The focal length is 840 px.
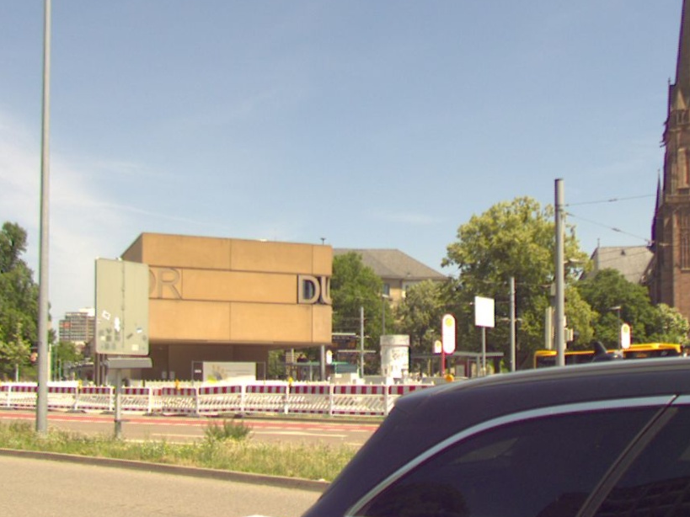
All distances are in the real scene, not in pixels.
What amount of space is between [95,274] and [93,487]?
503 cm

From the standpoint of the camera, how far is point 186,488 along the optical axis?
33.0ft

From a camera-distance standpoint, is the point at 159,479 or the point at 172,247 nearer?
the point at 159,479

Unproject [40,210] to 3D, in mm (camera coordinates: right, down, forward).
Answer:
(-5938, -890, 16257)

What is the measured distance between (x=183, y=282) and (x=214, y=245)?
2222 millimetres

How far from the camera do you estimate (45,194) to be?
1634cm

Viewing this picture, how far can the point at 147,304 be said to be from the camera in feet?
50.2

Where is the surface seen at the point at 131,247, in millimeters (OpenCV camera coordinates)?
(-10479, -521, 40519)

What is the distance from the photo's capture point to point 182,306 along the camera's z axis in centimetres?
3793

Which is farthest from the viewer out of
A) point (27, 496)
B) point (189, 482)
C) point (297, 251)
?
point (297, 251)

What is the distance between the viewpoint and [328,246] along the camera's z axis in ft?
135

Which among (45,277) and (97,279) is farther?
(45,277)

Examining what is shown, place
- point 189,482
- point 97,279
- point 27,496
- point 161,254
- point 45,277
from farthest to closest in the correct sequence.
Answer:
1. point 161,254
2. point 45,277
3. point 97,279
4. point 189,482
5. point 27,496

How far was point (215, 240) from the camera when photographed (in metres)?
38.9

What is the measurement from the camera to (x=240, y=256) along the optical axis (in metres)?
39.3

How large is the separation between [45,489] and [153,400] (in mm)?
21761

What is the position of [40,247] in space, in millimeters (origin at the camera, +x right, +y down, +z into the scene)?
(-5899, -191, 16123)

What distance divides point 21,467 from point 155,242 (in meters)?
26.0

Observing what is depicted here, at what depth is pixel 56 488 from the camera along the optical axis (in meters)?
10.1

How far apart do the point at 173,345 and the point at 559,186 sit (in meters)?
20.3

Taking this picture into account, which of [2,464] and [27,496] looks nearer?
[27,496]

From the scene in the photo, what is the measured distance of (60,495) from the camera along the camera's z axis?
9.59 m

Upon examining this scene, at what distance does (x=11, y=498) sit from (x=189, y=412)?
20.6m
